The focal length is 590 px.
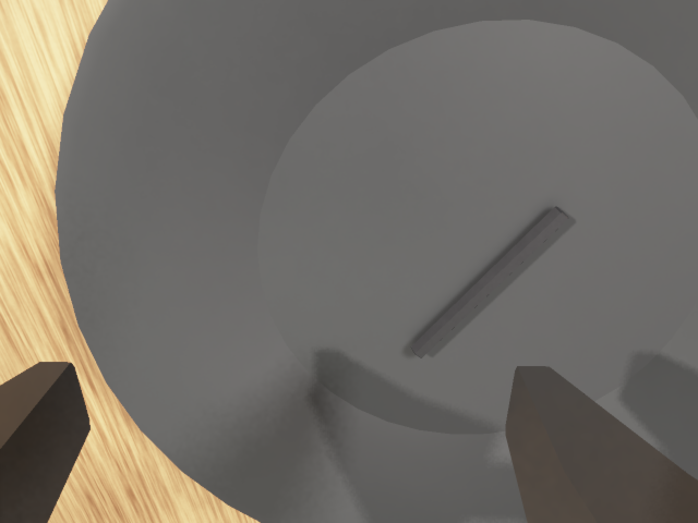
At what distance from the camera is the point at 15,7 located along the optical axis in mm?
121

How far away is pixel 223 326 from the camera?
0.478 ft

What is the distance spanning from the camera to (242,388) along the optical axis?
0.153 m

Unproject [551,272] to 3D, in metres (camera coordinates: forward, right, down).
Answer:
(0.143, 0.049, 0.003)

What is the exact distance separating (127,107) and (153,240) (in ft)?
0.098

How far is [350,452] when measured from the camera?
16.4cm

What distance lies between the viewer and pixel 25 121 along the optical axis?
0.132 m

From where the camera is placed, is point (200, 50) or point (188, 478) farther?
point (188, 478)

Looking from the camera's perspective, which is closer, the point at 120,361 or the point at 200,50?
the point at 200,50

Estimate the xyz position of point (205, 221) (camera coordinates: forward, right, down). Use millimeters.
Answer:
(133, -32, -9)

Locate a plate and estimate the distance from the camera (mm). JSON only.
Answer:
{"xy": [364, 220], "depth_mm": 138}

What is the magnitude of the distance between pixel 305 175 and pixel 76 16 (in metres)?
0.057

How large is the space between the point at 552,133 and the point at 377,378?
75mm

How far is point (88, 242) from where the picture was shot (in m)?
0.128

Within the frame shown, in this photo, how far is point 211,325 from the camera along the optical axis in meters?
0.145

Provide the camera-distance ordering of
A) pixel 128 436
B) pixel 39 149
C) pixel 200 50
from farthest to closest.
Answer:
pixel 128 436, pixel 39 149, pixel 200 50

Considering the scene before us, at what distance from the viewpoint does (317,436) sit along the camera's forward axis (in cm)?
16.2

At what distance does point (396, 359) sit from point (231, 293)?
0.046 m
